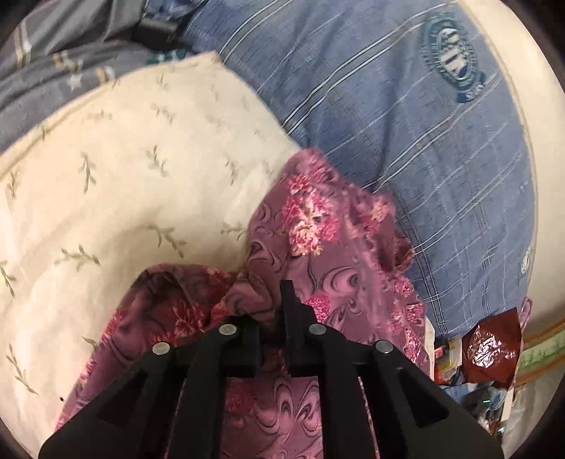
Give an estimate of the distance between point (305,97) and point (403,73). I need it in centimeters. 14.7
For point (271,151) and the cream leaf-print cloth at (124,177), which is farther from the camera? point (271,151)
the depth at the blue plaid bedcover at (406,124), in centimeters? 22.9
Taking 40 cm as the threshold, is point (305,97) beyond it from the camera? No
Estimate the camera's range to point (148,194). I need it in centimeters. 11.3
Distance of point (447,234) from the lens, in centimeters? 29.7
